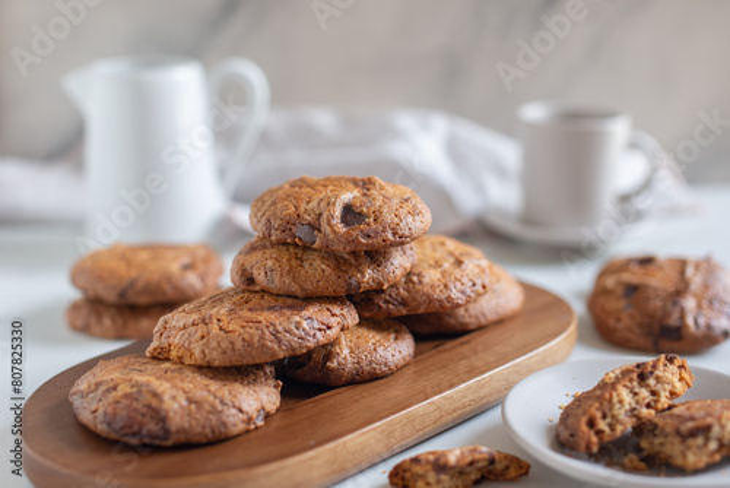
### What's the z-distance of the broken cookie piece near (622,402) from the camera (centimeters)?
About 49.1cm.

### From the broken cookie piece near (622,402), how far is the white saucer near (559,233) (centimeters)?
About 26.8cm.

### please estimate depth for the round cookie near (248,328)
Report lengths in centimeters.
About 50.3cm.

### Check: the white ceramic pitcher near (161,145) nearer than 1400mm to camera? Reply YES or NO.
YES.

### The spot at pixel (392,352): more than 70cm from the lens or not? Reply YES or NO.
NO.

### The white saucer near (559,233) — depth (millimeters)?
About 749mm.

